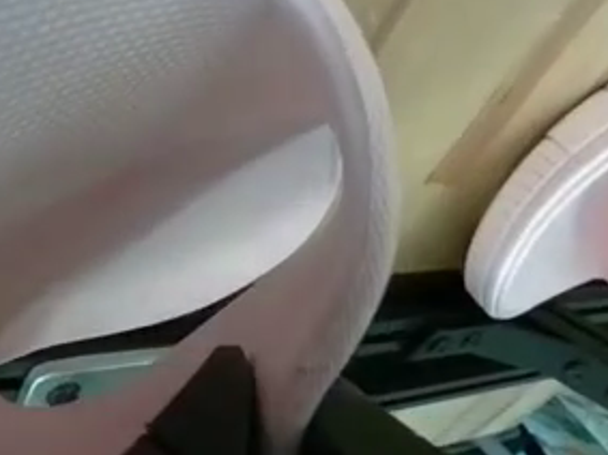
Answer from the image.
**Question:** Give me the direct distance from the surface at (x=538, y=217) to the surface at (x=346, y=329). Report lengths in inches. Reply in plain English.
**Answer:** About 6.1 inches apart.

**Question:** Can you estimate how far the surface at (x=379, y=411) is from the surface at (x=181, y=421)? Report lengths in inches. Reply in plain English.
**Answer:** It's about 0.9 inches.

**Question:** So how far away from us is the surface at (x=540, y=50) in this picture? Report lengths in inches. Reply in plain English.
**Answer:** Estimated at 8.4 inches.

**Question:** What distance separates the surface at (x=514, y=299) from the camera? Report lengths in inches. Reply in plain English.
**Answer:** The camera is 9.8 inches from the surface at (x=514, y=299).

